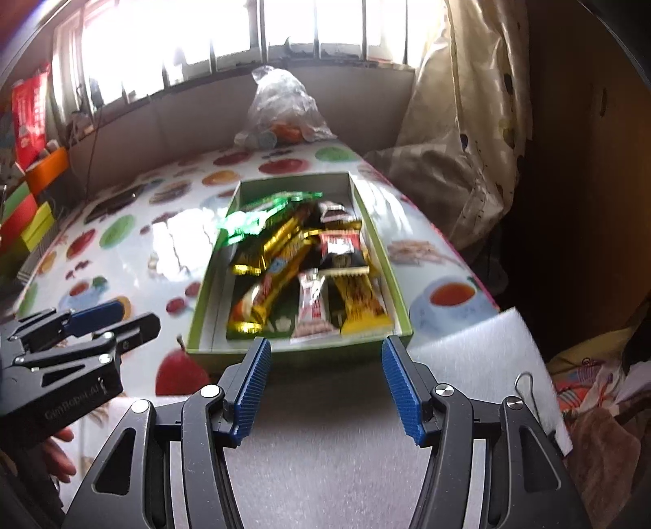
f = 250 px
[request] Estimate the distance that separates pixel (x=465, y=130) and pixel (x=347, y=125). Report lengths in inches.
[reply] about 13.3 in
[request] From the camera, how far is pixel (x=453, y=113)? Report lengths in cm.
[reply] about 52.6 cm
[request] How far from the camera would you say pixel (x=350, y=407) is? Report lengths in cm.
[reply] about 14.8 cm
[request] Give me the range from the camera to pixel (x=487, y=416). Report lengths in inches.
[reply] about 2.4 in
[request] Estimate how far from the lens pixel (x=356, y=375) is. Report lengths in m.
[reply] about 0.163 m
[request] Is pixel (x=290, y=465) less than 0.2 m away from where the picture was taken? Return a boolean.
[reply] true
